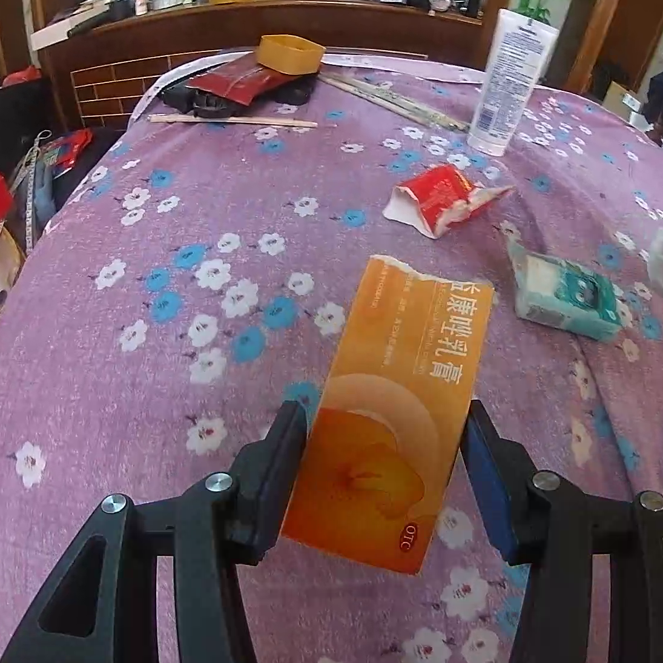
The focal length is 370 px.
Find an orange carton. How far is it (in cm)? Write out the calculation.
Pixel: (379, 455)
Opposite edges: (322, 394), (461, 434)
Apparent span = √((461 − 322)² + (434 − 394)²) = 145 px
Real span ≈ 4.5 cm
Depth = focal length × real span ÷ apparent span = 370 × 4.5 ÷ 145 = 11.5 cm
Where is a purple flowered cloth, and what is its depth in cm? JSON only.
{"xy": [184, 296], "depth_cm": 20.7}
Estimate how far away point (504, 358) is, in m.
0.215
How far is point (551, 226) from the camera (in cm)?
30.4
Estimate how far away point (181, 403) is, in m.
0.169
